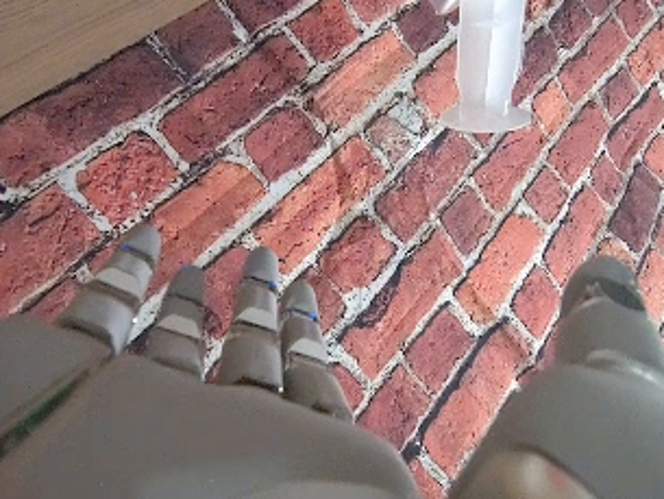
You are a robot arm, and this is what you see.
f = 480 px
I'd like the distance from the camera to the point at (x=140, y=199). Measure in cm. Depth: 46.0 cm.
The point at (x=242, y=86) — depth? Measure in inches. About 20.9 in.
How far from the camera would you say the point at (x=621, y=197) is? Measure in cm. Its depth is about 76.2 cm.
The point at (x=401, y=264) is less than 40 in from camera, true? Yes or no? Yes
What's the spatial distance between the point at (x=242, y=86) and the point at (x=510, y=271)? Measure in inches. Around 15.2 in, point to point.
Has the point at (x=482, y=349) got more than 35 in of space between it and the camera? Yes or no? No
